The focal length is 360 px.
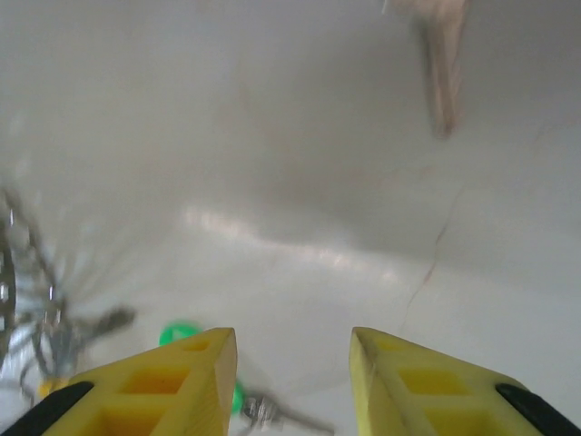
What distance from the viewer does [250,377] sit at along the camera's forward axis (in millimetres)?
149

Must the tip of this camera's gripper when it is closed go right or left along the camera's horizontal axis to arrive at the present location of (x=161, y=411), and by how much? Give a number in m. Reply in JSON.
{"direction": "left", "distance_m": 0.022}

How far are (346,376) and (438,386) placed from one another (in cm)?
7.4

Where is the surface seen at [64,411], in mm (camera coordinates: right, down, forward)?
(-35, 31, 56)

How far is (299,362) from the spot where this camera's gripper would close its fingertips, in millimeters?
53

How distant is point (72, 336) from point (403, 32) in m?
0.175

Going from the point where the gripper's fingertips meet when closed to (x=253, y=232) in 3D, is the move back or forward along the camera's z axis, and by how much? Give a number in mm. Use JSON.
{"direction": "forward", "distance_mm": 29}

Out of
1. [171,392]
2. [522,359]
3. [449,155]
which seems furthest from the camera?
[522,359]

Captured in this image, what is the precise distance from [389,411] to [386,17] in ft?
0.300

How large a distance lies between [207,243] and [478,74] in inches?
3.88

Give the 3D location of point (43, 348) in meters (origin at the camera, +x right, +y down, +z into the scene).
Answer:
(-0.114, 0.061, 0.164)

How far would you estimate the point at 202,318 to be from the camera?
141 mm

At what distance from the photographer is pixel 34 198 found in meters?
0.133

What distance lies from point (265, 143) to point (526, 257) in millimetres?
88

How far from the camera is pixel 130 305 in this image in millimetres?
145

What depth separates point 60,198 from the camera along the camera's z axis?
5.17 inches

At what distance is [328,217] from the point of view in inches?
4.57

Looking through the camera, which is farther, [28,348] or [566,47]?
[28,348]

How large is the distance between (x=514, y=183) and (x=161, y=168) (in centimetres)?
11.0

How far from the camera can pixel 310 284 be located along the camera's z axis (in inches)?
4.99

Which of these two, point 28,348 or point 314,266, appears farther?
point 28,348

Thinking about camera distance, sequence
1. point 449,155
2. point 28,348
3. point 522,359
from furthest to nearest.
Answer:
point 28,348
point 522,359
point 449,155

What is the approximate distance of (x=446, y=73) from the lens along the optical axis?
0.310 ft

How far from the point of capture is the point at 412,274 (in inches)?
4.67

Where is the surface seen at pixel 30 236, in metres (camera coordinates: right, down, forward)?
(-0.103, 0.007, 0.140)

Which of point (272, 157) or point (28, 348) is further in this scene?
point (28, 348)

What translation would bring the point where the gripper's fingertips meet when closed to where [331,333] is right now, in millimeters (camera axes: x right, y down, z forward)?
(15, 10, 39)
